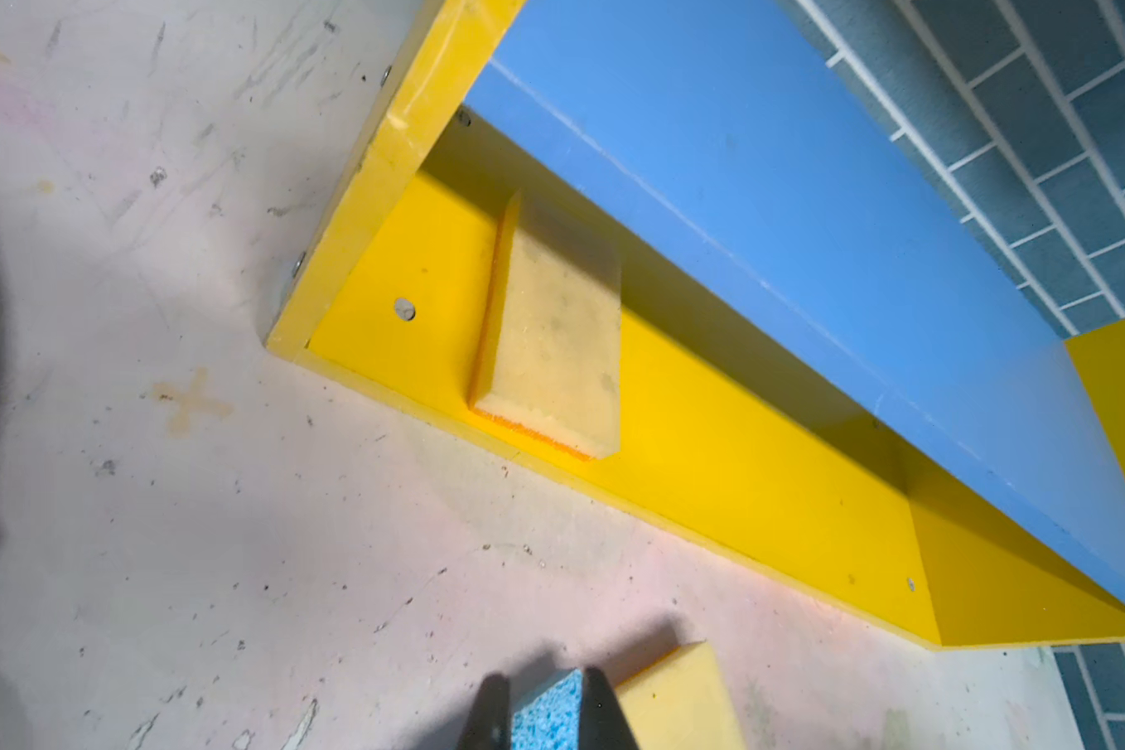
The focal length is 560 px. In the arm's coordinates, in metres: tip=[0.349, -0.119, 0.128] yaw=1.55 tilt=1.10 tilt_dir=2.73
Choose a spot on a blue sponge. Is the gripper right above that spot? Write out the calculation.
Blue sponge: pixel (547, 721)
Where the gripper would land: (305, 701)
Offset right in the image ~ 0.082 m
Offset up in the image ~ -0.007 m
Image right, in the arm's axes = (cos(yaw), sin(yaw)) = (cos(1.55), sin(1.55)) = (0.021, 1.000)
Image up, in the arm's axes = (-sin(yaw), cos(yaw)) = (-1.000, 0.021)
Move = offset right * image right + offset up * image up = 0.082 * (0.021, 1.000) + (-0.007) * (-1.000, 0.021) = (0.009, 0.082) m
Target = tip + move = (0.349, -0.119) + (0.009, 0.082) = (0.358, -0.037) m
Length of the move = sqrt(0.009**2 + 0.082**2) = 0.082 m
Lined up (within 0.02 m)? 0.082 >= 0.02, so no
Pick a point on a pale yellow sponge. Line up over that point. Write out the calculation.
Pale yellow sponge: pixel (547, 375)
Where the gripper would land: (305, 701)
Offset right in the image ~ 0.070 m
Offset up in the image ~ 0.114 m
Image right, in the arm's axes = (cos(yaw), sin(yaw)) = (cos(1.55), sin(1.55)) = (0.021, 1.000)
Image up, in the arm's axes = (-sin(yaw), cos(yaw)) = (-1.000, 0.021)
Move = offset right * image right + offset up * image up = 0.070 * (0.021, 1.000) + 0.114 * (-1.000, 0.021) = (-0.113, 0.072) m
Target = tip + move = (0.349, -0.119) + (-0.113, 0.072) = (0.236, -0.047) m
Length of the move = sqrt((-0.113)**2 + 0.072**2) = 0.134 m
Lined up before moving (within 0.02 m)? 0.134 >= 0.02, so no
